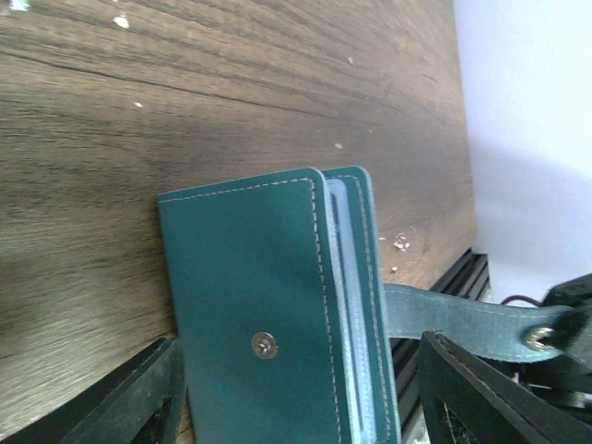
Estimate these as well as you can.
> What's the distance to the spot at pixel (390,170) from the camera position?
Approx. 33.8 cm
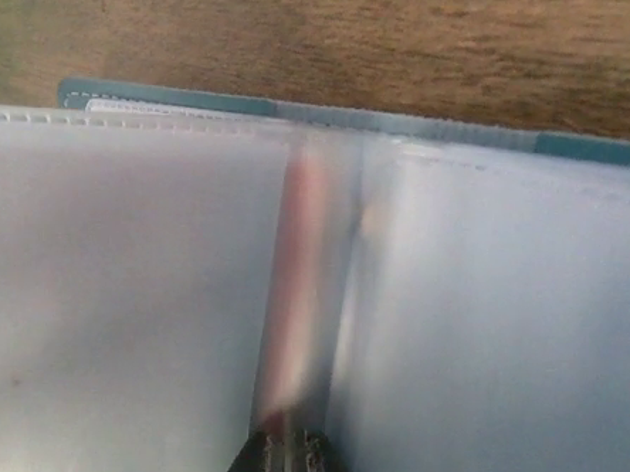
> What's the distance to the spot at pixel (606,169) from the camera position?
Approx. 6.5 cm
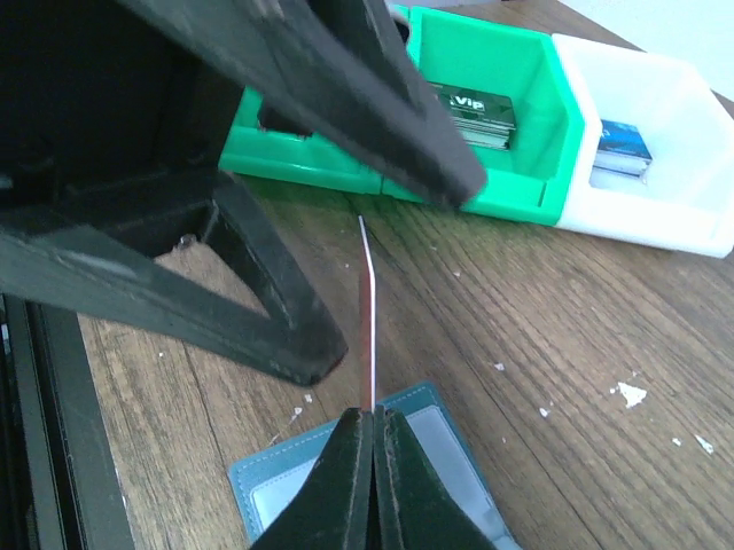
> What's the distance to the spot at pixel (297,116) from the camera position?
Approx. 6.6 cm
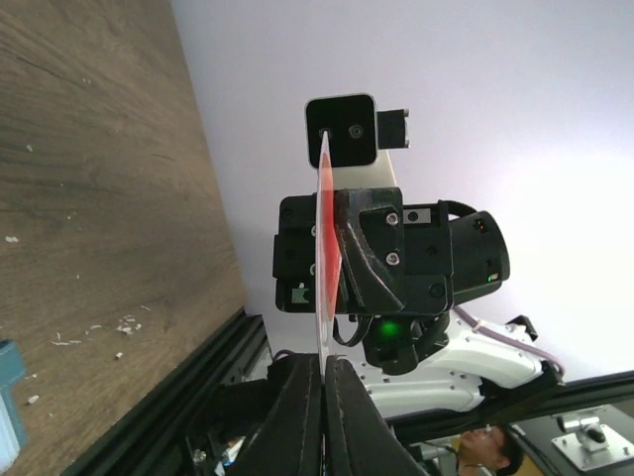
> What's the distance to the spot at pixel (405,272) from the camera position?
Approx. 21.9 cm
